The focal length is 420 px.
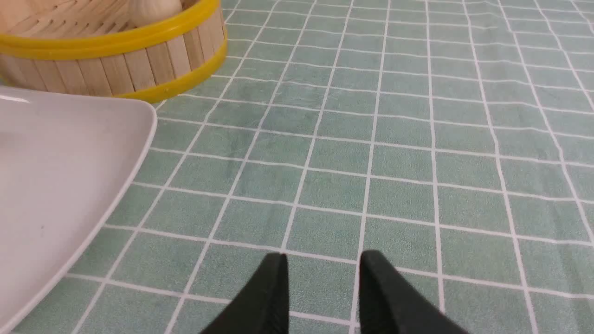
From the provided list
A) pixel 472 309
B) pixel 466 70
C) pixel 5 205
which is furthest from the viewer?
pixel 466 70

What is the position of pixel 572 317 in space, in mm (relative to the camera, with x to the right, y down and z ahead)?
(148, 79, 225)

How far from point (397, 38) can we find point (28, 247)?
15.62 inches

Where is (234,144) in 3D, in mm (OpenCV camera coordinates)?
(-49, -20, 330)

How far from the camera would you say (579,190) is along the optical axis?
0.970 feet

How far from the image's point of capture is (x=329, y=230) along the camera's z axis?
10.56 inches

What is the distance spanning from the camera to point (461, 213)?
0.280m

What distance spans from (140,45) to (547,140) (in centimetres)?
33.3

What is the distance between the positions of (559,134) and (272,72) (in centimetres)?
25.6

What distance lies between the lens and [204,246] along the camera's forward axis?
10.15 inches

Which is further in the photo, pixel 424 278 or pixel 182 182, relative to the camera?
pixel 182 182

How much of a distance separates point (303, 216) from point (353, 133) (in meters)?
0.099

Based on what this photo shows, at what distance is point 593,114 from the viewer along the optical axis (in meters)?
0.364

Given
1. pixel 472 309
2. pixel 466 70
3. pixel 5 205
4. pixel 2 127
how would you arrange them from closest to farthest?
pixel 472 309 < pixel 5 205 < pixel 2 127 < pixel 466 70

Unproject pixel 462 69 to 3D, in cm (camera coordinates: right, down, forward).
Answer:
(16.4, -10.0, 41.8)

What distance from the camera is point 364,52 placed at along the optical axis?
17.46 inches

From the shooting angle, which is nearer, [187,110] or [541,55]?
[187,110]

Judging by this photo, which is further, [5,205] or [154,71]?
[154,71]

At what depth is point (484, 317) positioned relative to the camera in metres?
0.226

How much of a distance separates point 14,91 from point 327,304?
0.973ft

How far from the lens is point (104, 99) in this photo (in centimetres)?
32.4

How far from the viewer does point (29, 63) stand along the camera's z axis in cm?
33.1

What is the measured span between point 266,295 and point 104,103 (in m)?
0.291
